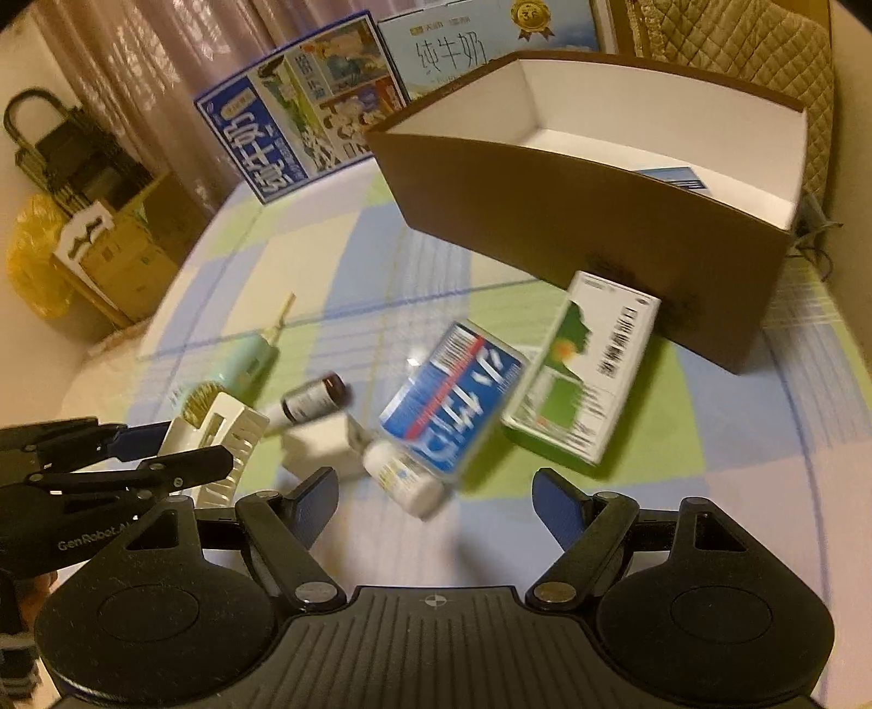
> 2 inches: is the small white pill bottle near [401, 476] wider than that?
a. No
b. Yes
a.
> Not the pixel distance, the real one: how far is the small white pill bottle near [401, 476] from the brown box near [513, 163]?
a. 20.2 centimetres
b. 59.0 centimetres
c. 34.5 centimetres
a.
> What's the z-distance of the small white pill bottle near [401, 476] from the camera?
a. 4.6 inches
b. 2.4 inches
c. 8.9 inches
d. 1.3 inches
c.
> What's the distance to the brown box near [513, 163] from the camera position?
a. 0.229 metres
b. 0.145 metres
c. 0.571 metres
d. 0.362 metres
a.
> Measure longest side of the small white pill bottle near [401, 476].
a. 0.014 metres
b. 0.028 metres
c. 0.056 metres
c.
